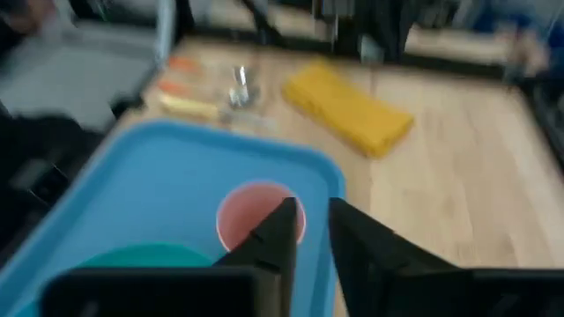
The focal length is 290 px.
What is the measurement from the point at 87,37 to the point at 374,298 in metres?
2.671

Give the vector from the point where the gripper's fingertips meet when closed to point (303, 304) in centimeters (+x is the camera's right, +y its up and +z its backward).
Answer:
(1.2, -14.4, -21.0)

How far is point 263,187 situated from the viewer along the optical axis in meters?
0.286

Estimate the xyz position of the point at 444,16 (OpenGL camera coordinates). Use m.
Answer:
(0.215, 0.192, -0.377)

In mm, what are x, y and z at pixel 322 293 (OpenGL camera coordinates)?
(43, -150, -317)

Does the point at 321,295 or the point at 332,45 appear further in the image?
the point at 332,45

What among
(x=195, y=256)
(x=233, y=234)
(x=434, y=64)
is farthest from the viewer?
(x=434, y=64)

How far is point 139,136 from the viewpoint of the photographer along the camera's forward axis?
0.453 metres

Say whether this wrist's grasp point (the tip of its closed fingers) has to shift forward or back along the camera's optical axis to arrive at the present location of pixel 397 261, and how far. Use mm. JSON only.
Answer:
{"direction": "back", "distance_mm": 51}

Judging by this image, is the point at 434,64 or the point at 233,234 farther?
the point at 434,64

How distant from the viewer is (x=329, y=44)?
62.2 centimetres

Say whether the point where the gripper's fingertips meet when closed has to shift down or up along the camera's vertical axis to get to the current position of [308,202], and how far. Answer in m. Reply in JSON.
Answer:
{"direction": "down", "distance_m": 0.041}

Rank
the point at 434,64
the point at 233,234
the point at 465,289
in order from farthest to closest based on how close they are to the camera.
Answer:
1. the point at 434,64
2. the point at 233,234
3. the point at 465,289

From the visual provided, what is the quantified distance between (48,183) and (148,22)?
47.3cm

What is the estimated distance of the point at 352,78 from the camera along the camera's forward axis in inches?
23.11

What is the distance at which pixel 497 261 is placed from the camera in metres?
0.361

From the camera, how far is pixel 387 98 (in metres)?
0.553

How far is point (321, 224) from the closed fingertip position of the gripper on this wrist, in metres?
0.284

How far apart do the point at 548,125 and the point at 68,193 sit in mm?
773

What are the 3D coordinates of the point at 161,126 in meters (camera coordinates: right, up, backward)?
(-0.197, 0.054, -0.459)

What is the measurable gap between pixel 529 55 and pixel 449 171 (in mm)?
450

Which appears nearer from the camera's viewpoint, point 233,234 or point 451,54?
point 233,234

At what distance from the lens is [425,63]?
0.604 metres

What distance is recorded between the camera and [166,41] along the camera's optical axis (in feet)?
1.945

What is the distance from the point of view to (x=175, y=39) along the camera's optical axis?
63.7cm

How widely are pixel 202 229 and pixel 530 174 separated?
0.511 m

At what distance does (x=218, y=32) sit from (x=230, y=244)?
54.9 centimetres
